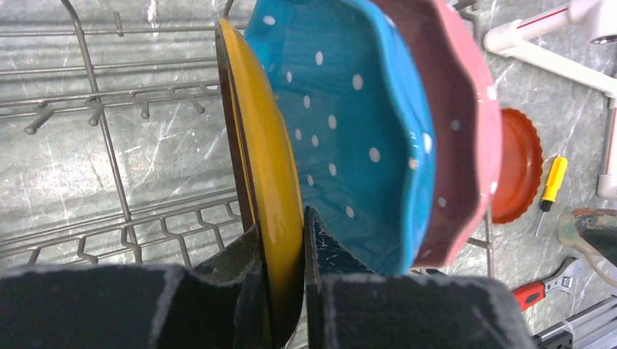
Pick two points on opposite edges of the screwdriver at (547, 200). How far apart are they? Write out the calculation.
Real size: about 14.4 cm
Opposite edges: (536, 236), (562, 157)
Size in pixels = sqrt((562 - 536)^2 + (236 - 157)^2) = 83 px
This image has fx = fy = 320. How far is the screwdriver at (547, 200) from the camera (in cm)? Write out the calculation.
Depth = focal length * real size / size in pixels = 320 * 14.4 / 83 = 55.5 cm
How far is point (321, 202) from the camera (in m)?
0.214
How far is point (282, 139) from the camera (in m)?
0.112
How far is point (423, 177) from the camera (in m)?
0.119
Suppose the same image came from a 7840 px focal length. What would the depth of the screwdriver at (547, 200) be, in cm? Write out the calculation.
Depth = focal length * real size / size in pixels = 7840 * 14.4 / 83 = 1360.2 cm
